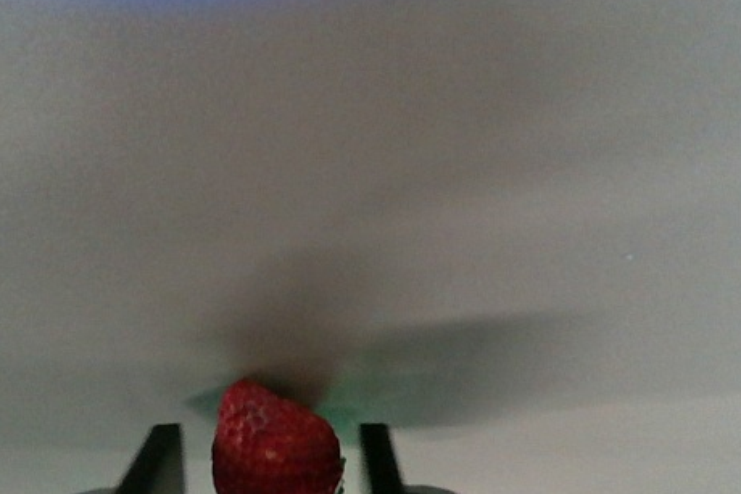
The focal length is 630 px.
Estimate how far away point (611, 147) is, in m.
0.10
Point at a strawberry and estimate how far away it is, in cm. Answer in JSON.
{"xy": [277, 459], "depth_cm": 13.2}
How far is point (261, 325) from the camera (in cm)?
13.5
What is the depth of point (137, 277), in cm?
12.6
